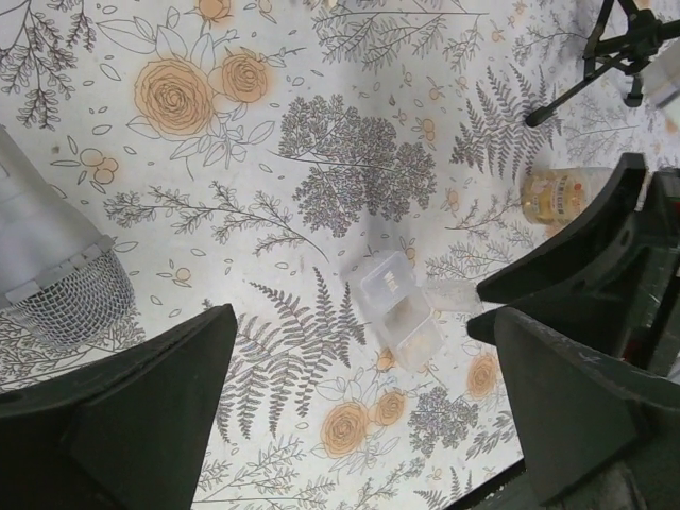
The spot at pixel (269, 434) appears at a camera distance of 292 mm.
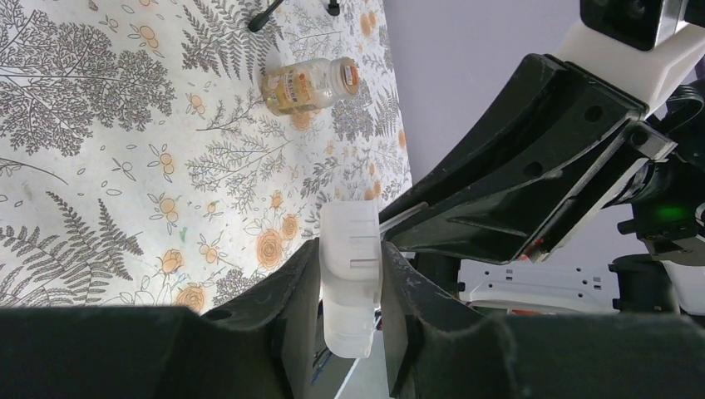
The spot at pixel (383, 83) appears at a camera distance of 690 mm.
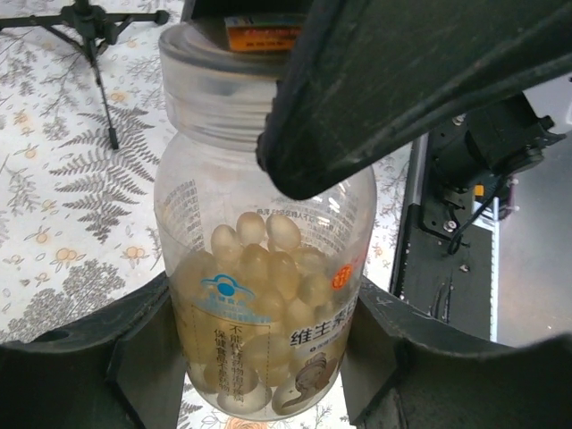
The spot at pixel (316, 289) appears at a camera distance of 83 mm.
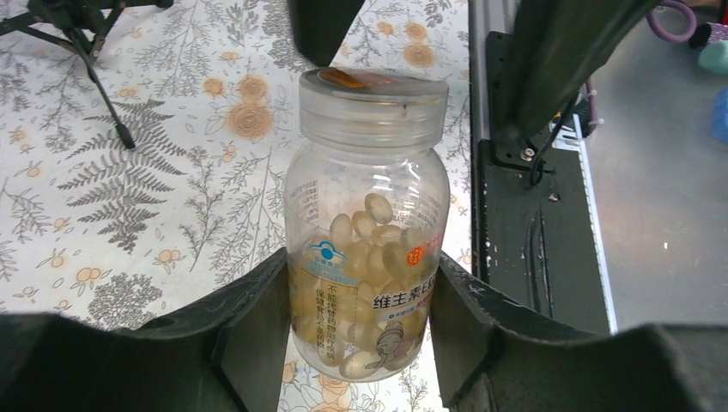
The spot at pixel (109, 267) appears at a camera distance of 296 mm.
